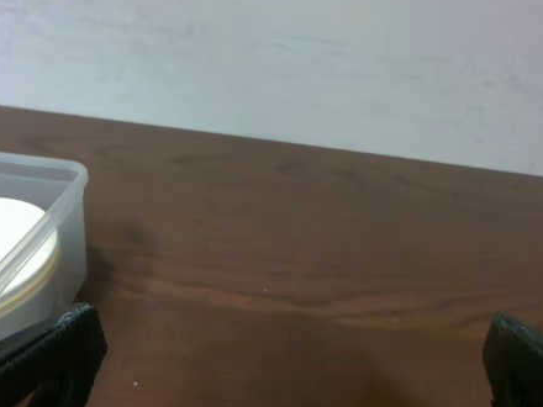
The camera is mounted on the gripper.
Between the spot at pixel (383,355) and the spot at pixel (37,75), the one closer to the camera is the spot at pixel (383,355).
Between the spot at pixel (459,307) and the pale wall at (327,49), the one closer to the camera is the spot at pixel (459,307).
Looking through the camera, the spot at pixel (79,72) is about 23 inches away.
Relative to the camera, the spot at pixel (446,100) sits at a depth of 22 inches.
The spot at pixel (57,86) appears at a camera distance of 23 inches.
